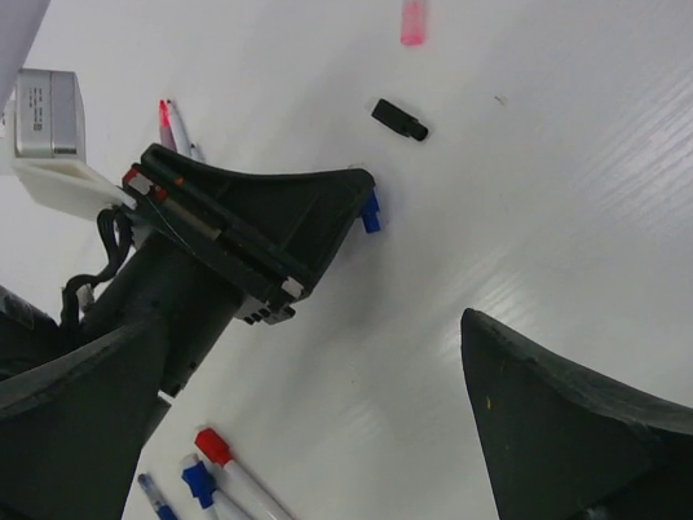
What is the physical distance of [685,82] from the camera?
225 millimetres

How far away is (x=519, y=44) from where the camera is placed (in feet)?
0.86

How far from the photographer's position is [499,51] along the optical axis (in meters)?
0.27

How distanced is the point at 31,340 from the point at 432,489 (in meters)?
0.22

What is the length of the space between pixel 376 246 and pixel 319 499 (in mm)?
174

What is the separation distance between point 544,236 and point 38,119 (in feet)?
0.79

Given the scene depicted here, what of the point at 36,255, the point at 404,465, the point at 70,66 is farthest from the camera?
the point at 36,255

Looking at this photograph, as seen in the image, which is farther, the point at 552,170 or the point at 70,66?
the point at 70,66

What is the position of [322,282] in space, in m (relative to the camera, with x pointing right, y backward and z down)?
(-0.016, -0.335, 0.015)

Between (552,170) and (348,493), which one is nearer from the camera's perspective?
(552,170)

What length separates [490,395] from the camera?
124mm

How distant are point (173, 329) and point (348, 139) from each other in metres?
0.17

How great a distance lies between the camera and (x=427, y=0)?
29.1 centimetres

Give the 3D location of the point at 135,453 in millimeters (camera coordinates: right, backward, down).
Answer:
(-52, -124, 48)

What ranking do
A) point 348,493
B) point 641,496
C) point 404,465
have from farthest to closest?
1. point 348,493
2. point 404,465
3. point 641,496

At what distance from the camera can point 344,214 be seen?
0.27 metres

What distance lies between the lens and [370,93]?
31.3 cm

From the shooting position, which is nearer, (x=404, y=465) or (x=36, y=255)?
(x=404, y=465)

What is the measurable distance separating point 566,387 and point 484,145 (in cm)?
20.5

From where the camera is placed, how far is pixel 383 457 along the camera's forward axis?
0.31 meters

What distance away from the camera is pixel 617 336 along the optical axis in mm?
240

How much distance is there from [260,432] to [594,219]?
0.26 m

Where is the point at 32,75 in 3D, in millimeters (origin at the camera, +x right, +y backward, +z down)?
(-138, -218, -81)
